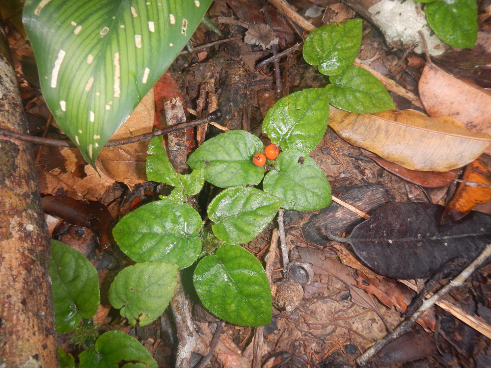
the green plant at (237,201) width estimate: 8.3 cm.
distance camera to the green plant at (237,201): 14.1 cm.
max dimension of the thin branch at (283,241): 3.3 cm.
